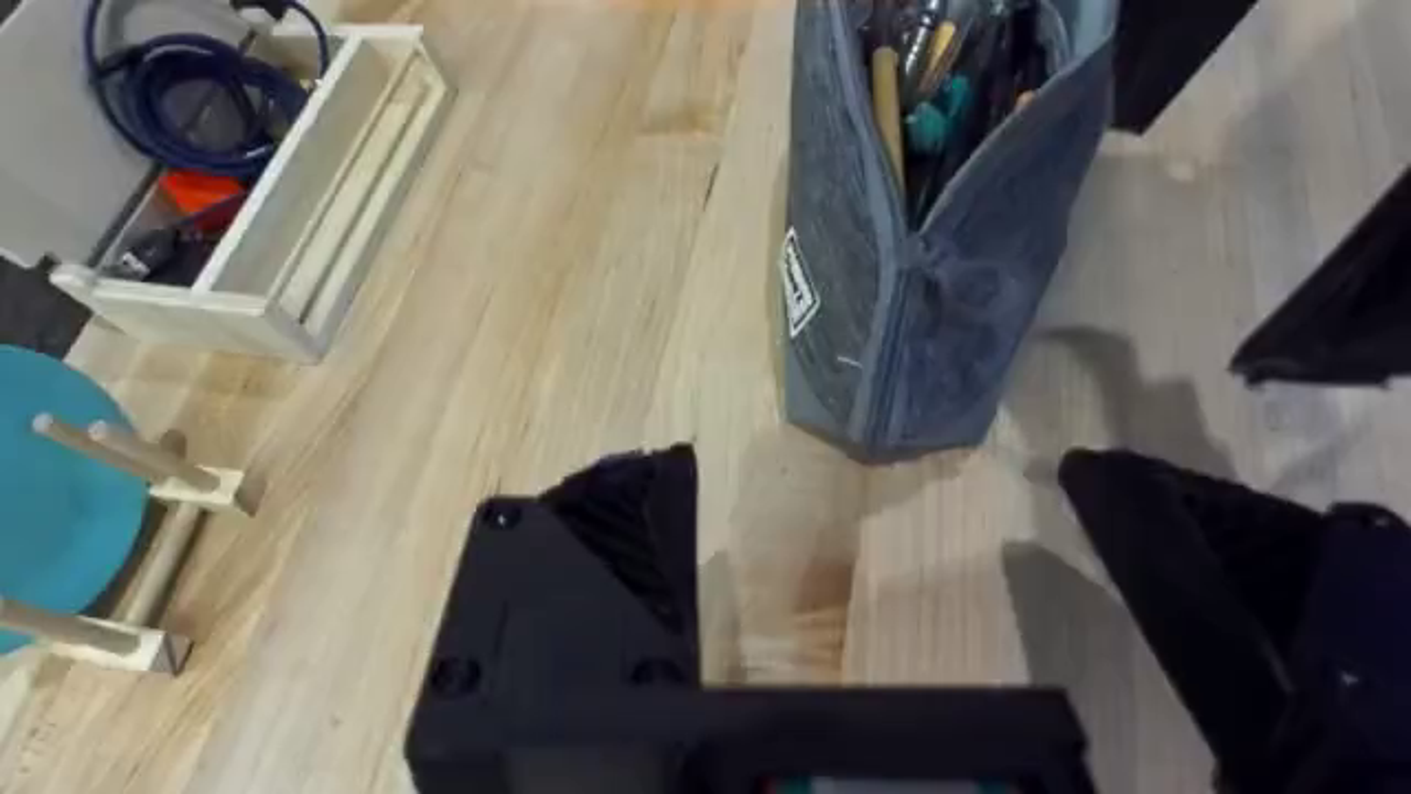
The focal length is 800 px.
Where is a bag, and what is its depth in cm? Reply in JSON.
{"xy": [909, 298], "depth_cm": 24.6}
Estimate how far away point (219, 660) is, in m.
0.315
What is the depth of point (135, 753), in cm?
30.3
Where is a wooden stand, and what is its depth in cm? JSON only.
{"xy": [120, 642], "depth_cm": 30.1}
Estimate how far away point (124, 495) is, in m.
0.332
